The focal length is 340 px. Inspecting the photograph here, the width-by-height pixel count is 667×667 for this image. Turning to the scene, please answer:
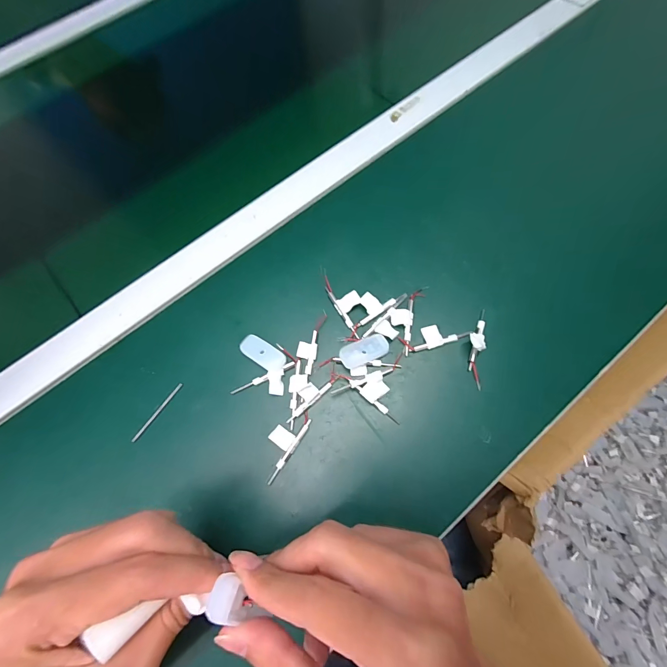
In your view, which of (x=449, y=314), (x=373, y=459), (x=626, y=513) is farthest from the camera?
(x=626, y=513)

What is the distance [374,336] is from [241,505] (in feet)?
0.565

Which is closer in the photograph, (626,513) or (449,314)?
(449,314)

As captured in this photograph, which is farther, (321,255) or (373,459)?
(321,255)

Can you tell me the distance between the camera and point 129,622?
152 mm

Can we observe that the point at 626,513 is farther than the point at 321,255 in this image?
Yes

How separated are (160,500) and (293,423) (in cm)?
12.1

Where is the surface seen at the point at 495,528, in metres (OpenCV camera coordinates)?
(0.144, 0.173, 0.304)

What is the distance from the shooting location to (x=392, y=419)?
0.283m

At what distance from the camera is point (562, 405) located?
29.1 cm

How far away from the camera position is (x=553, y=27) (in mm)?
427

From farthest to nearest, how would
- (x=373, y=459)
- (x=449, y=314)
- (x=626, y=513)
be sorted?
(x=626, y=513) → (x=449, y=314) → (x=373, y=459)

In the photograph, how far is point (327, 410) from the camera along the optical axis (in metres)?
0.284

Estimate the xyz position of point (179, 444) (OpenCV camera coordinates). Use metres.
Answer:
(-0.128, 0.092, 0.284)

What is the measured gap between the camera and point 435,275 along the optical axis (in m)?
0.331

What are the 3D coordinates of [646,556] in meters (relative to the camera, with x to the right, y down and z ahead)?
(0.497, 0.354, 0.542)

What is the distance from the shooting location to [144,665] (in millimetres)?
152

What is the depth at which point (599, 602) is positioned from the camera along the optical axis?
524 mm

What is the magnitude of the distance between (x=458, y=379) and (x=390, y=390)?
2.34 inches

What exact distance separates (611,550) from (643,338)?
1.560 ft

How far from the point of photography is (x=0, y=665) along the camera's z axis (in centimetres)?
13.1

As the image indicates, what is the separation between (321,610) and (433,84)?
0.507 metres

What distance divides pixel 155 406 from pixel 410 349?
0.225 meters
